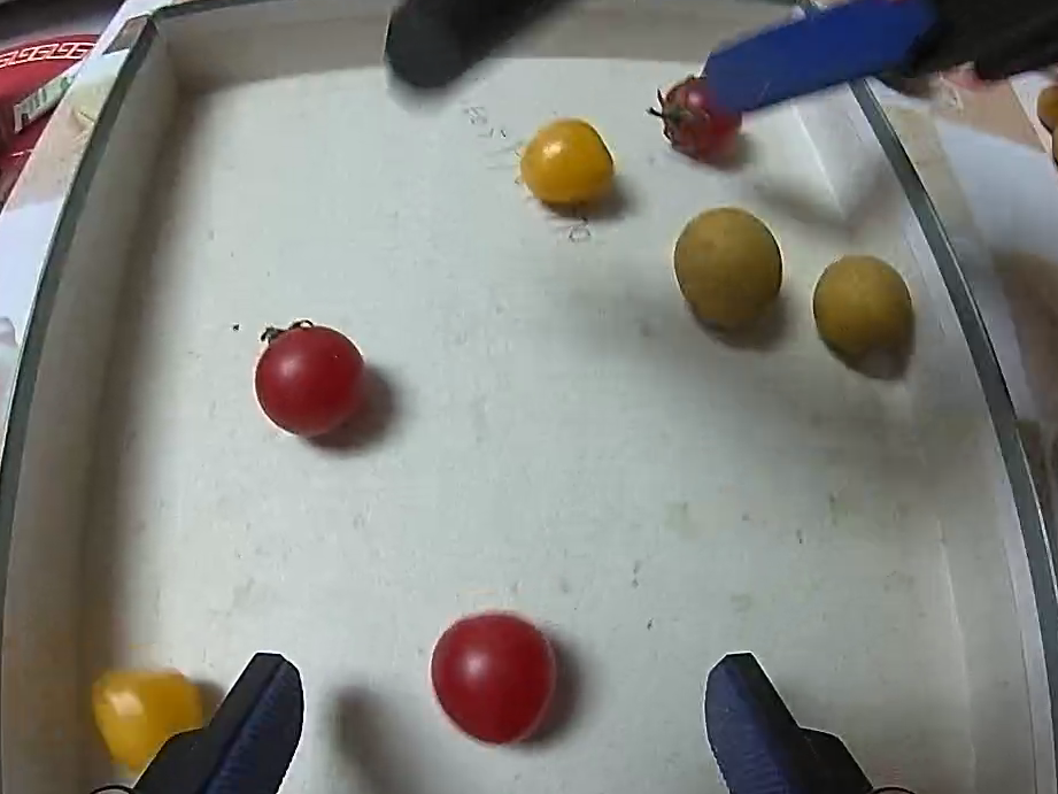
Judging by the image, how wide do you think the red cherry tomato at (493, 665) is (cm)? ~2.2cm
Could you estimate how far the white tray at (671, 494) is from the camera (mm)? ~148mm
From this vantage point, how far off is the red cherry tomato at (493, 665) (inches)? ~4.6in
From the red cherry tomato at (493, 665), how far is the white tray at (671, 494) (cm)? ~5.6cm
